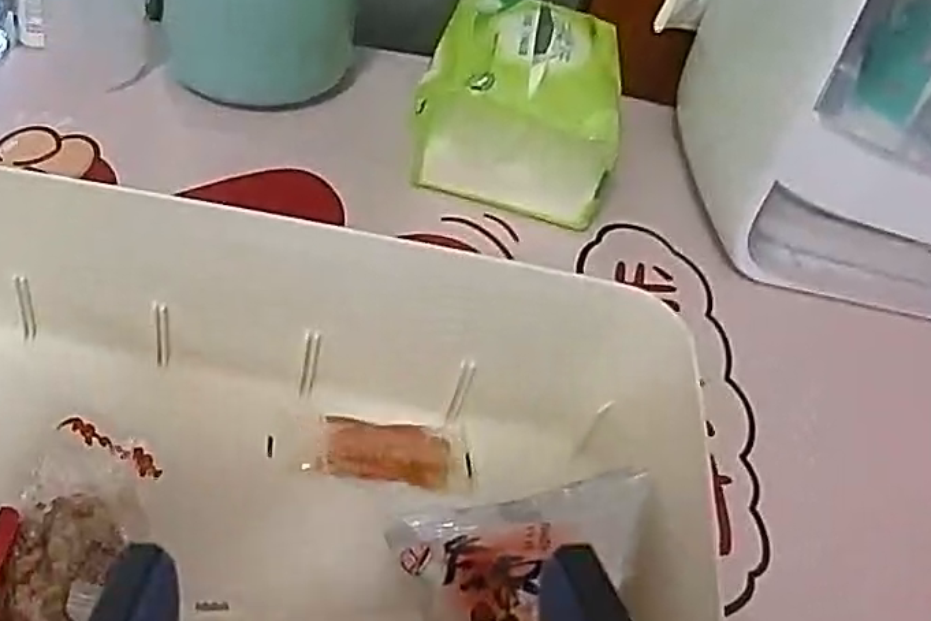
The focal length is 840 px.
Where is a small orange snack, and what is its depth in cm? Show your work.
Position in the image: (387, 449)
Opposite edges: (323, 442), (455, 462)
Span in pixels = sqrt((455 - 323)**2 + (462 - 442)**2) = 134 px
Real span ~ 5.1 cm
Depth = focal length * real span / span in pixels = 840 * 5.1 / 134 = 32.0 cm
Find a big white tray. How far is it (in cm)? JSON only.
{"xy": [643, 360], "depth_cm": 28.5}
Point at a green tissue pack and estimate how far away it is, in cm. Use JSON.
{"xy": [524, 100], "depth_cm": 39.0}
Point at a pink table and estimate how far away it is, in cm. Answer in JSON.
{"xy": [901, 497], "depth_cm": 34.8}
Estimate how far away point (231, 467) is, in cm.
31.3
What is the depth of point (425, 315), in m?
0.297
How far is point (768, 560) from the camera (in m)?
0.317
